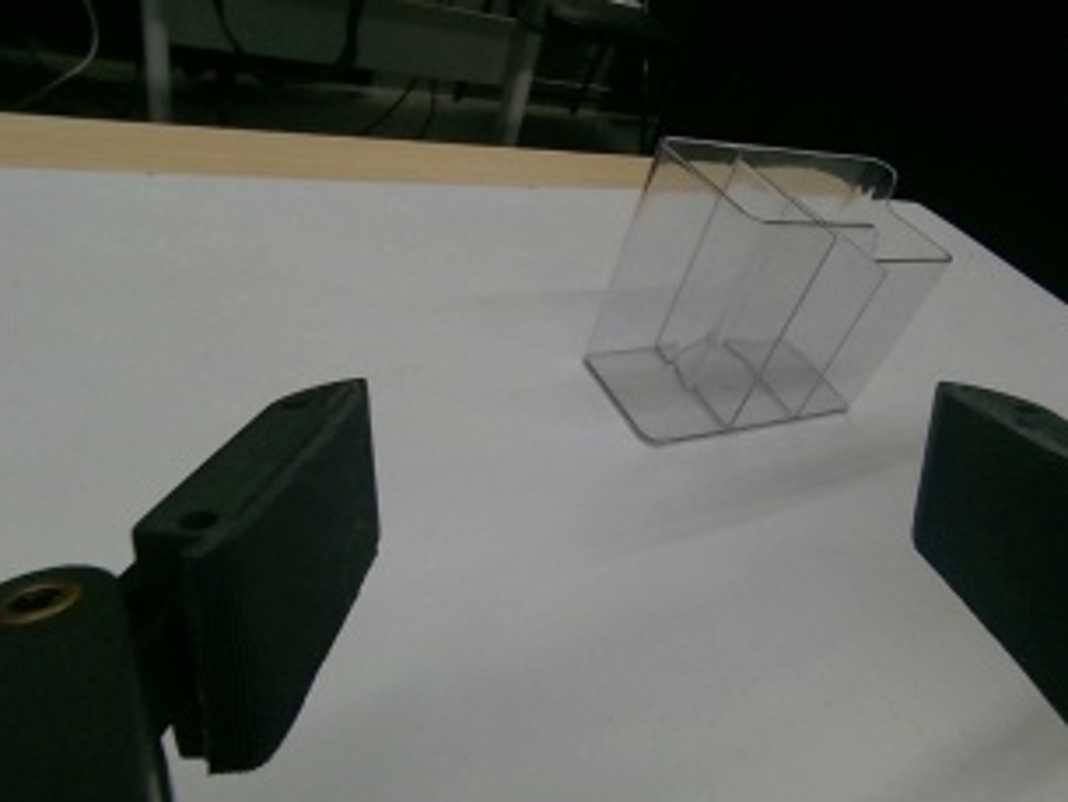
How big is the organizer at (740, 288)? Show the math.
Actual span ≈ 12.8 cm
Edges: (721, 431), (822, 151)
Apparent span = √((822 − 721)² + (431 − 151)²) = 298 px
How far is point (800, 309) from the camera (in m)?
0.285
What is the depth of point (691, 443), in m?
0.316
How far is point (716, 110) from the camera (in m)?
1.396
